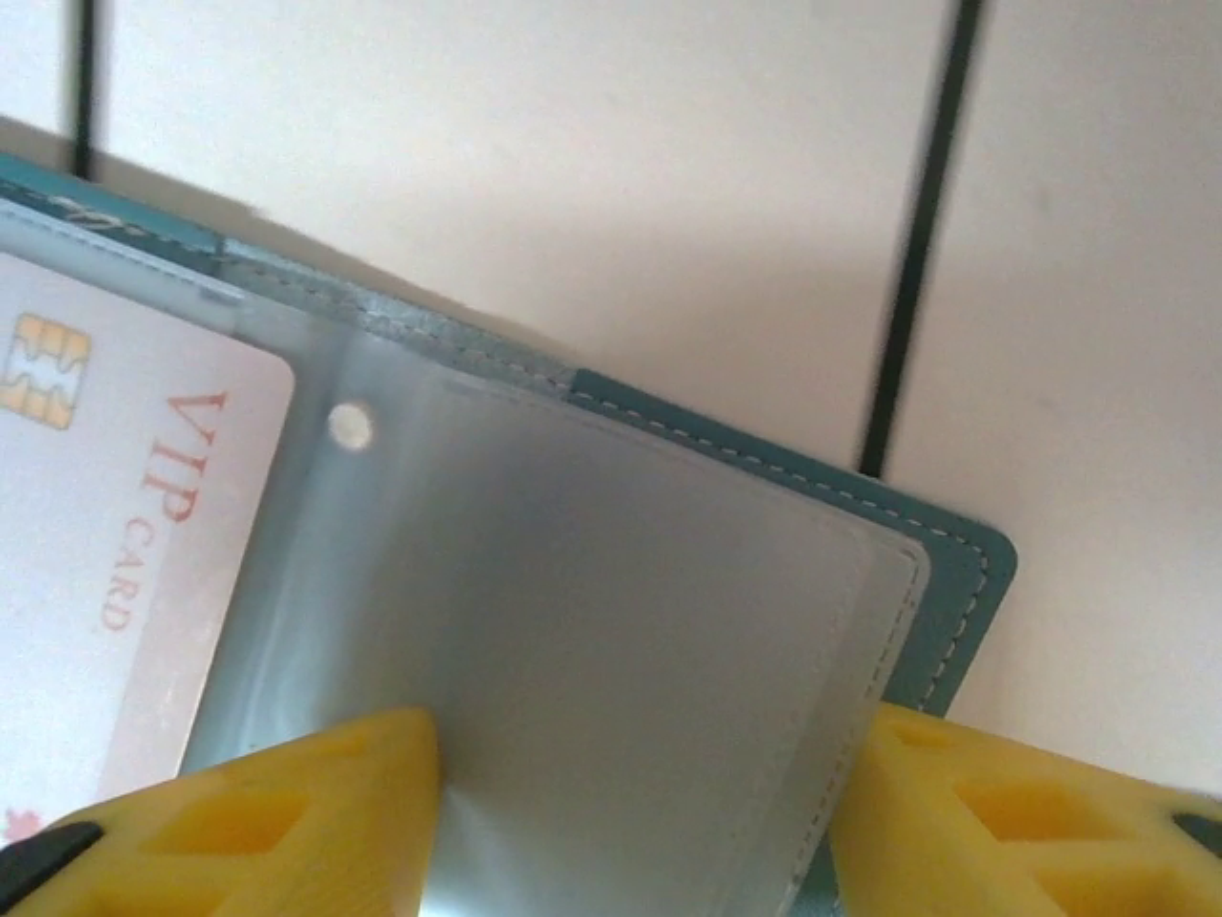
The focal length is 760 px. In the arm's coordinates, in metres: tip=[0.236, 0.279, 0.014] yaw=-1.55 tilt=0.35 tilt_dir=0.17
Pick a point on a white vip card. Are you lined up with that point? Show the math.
White vip card: pixel (142, 419)
Going straight down, the gripper lands at: (627, 745)
Offset right in the picture ~ -0.054 m
Offset up in the picture ~ 0.042 m
Picture right, in the arm's axes = (cos(yaw), sin(yaw)) = (cos(-1.55), sin(-1.55)) = (0.021, -1.000)
Picture up, in the arm's axes = (-sin(yaw), cos(yaw)) = (1.000, 0.021)
Move = offset right * picture right + offset up * picture up = -0.054 * (0.021, -1.000) + 0.042 * (1.000, 0.021) = (0.041, 0.055) m
Target = tip + move = (0.236, 0.279) + (0.041, 0.055) = (0.277, 0.334) m
Distance to move = sqrt(0.041**2 + 0.055**2) = 0.069 m
Lined up (within 0.02 m)? 0.069 >= 0.02, so no
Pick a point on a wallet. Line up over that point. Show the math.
Wallet: pixel (652, 612)
Going straight down, the gripper lands at: (627, 745)
Offset right in the picture ~ 0.003 m
Offset up in the picture ~ 0.018 m
Picture right, in the arm's axes = (cos(yaw), sin(yaw)) = (cos(-1.55), sin(-1.55)) = (0.021, -1.000)
Picture up, in the arm's axes = (-sin(yaw), cos(yaw)) = (1.000, 0.021)
Move = offset right * picture right + offset up * picture up = 0.003 * (0.021, -1.000) + 0.018 * (1.000, 0.021) = (0.018, -0.003) m
Target = tip + move = (0.236, 0.279) + (0.018, -0.003) = (0.254, 0.276) m
Distance to move = sqrt(0.018**2 + (-0.003)**2) = 0.018 m
Lined up before the move (within 0.02 m)? 0.018 < 0.02, so yes
